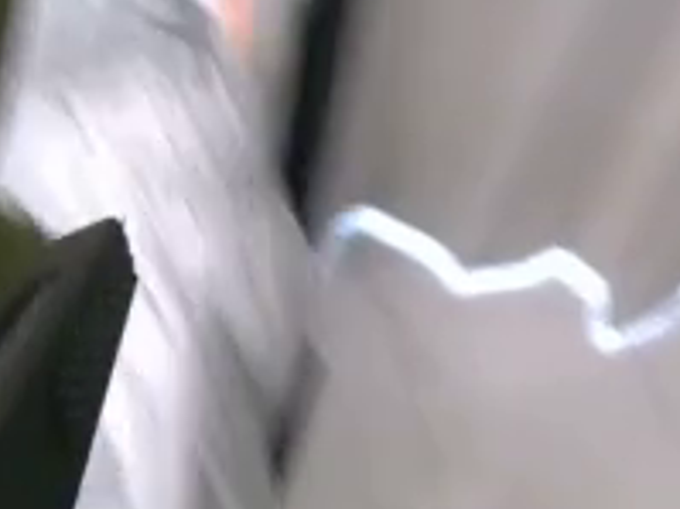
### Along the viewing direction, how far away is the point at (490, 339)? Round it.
roughly 143 cm

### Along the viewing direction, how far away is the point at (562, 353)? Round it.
roughly 145 cm

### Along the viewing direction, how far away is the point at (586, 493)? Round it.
roughly 133 cm

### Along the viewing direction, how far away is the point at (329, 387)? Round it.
roughly 135 cm

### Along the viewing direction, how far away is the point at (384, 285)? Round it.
roughly 144 cm

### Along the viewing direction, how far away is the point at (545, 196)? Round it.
roughly 132 cm

